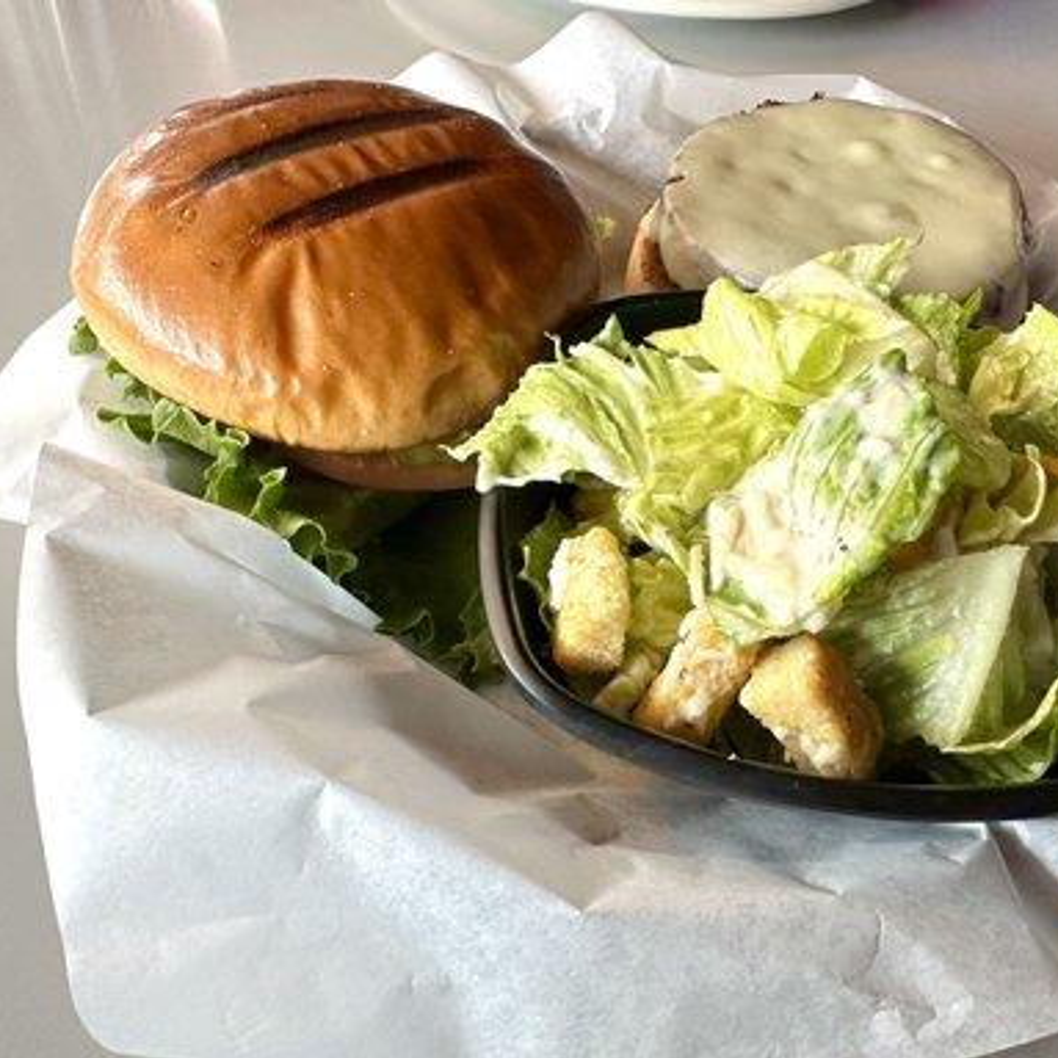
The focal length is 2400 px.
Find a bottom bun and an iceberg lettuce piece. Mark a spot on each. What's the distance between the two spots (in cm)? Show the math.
Bottom bun: at (385, 470), depth ≈ 52.7 cm
Iceberg lettuce piece: at (628, 435), depth ≈ 48.8 cm
Difference in the image plane ≈ 5.4 cm
Depth difference = 52.7 - 48.8 = 3.9 cm
Total distance = √(difference in the image plane² + depth difference²) = √(5.4² + 3.9²) = 6.7 cm
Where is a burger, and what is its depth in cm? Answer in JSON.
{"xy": [332, 324], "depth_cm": 51.3}
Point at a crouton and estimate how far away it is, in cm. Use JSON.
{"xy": [589, 603], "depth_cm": 47.1}
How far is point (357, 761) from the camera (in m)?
0.46
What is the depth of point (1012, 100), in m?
0.76
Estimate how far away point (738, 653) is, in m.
0.46
